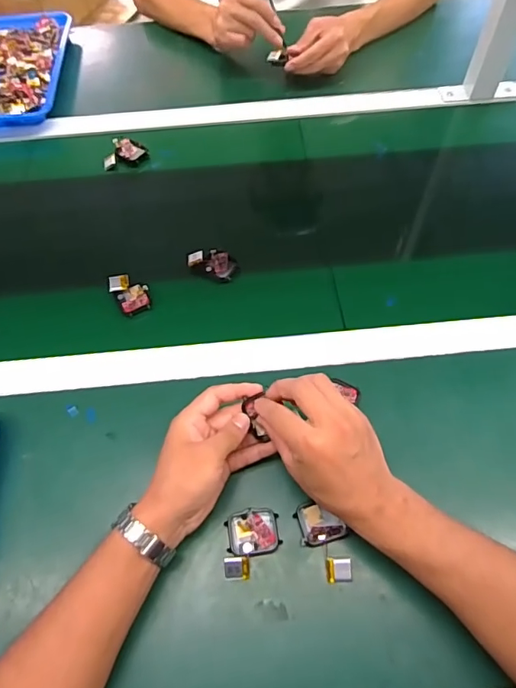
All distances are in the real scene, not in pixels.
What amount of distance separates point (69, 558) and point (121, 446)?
109mm

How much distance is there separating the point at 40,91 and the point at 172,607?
743 millimetres

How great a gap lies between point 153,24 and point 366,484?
2.871 ft

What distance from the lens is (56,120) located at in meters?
0.71

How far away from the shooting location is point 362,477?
36.6cm

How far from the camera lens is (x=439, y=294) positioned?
2.535 feet

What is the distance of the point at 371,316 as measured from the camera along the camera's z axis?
0.85m

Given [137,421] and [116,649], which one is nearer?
[116,649]

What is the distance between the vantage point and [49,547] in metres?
0.43

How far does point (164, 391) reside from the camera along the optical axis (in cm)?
50.5

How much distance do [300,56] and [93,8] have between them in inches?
70.19

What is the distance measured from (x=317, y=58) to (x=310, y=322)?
438 millimetres

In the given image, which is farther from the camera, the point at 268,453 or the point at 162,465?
the point at 268,453

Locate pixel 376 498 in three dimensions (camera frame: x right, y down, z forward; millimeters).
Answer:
(93, 121, 371)

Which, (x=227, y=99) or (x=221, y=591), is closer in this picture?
(x=221, y=591)

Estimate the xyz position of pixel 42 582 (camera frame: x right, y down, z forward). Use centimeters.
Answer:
(-18.8, 20.8, 41.4)

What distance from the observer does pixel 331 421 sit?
36.5 centimetres

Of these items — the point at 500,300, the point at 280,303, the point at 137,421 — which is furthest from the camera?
the point at 500,300

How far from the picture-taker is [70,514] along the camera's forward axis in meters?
0.44

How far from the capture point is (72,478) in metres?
0.46

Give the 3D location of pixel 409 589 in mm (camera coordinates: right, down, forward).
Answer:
(127, 206, 397)

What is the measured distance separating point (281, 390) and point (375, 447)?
89 mm

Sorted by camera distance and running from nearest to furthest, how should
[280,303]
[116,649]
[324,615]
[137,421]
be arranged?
[116,649]
[324,615]
[137,421]
[280,303]
